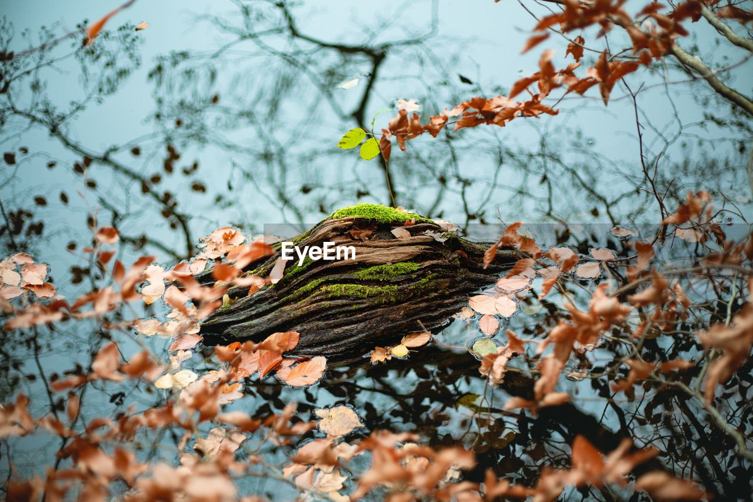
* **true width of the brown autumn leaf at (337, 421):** 0.042 metres
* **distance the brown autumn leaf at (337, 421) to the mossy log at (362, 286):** 0.241 metres
